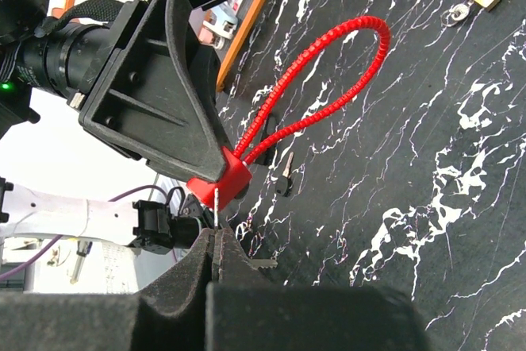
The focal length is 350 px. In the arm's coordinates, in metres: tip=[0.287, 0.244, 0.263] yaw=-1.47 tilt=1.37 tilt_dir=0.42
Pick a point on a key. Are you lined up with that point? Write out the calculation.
Key: pixel (284, 183)
Where the gripper would land if lowered vertically: (475, 266)
Offset right in the image: about -0.213 m
Offset up in the image: about 0.138 m
Image right, in the arm's axes = (cos(yaw), sin(yaw)) = (cos(-1.47), sin(-1.47)) = (0.101, -0.995)
Image up, in the arm's axes = (-sin(yaw), cos(yaw)) = (0.995, 0.101)
Move = offset right * image right + offset up * image up = -0.213 * (0.101, -0.995) + 0.138 * (0.995, 0.101) = (0.116, 0.226) m
Target = tip + move = (0.287, 0.244) + (0.116, 0.226) = (0.403, 0.470) m
Length of the move = sqrt(0.116^2 + 0.226^2) = 0.254 m
Lined up (within 0.02 m)? 0.254 >= 0.02, so no
